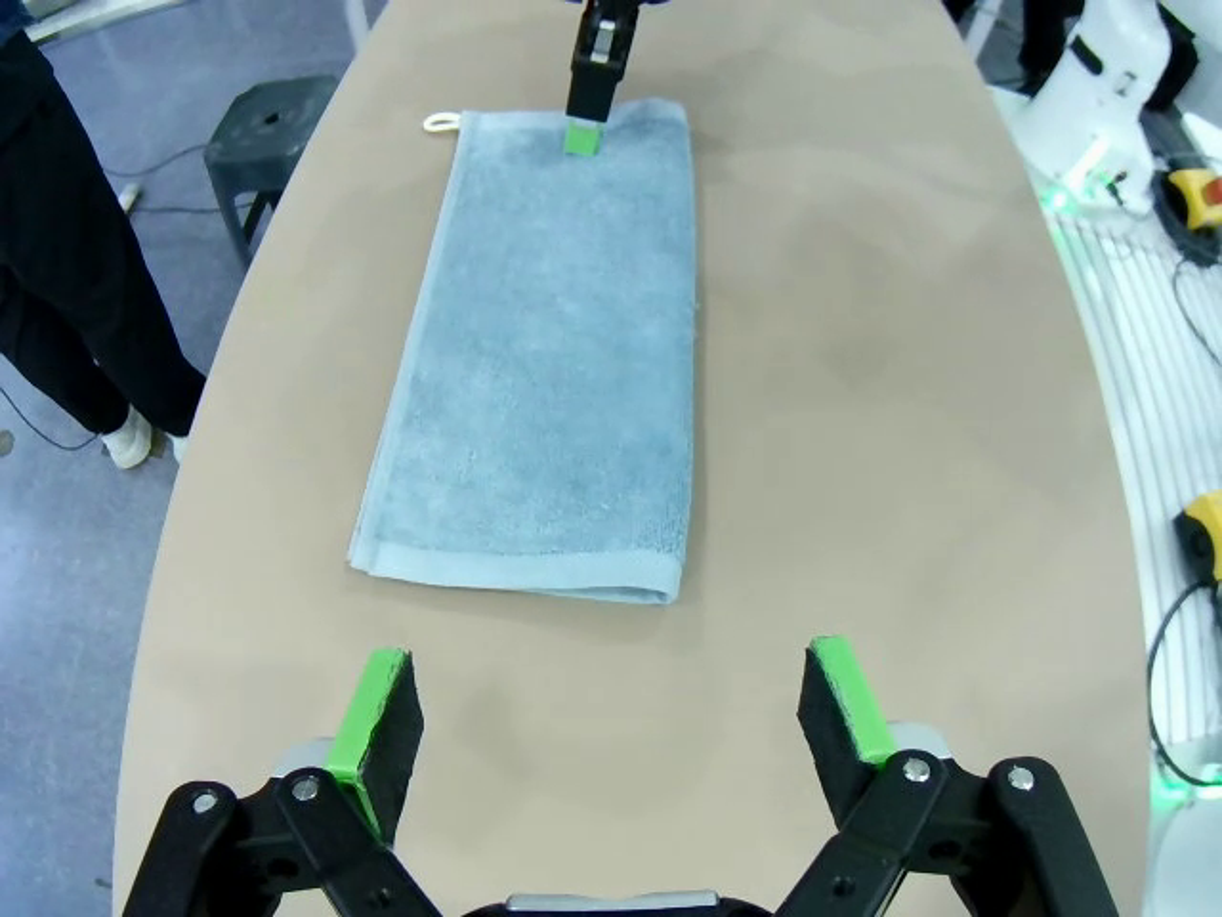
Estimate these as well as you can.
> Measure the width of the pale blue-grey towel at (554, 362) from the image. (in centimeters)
~16.6 centimeters.
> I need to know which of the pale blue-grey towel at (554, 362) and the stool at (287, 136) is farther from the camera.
The stool.
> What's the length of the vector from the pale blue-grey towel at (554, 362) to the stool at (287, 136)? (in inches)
~42.9 inches.
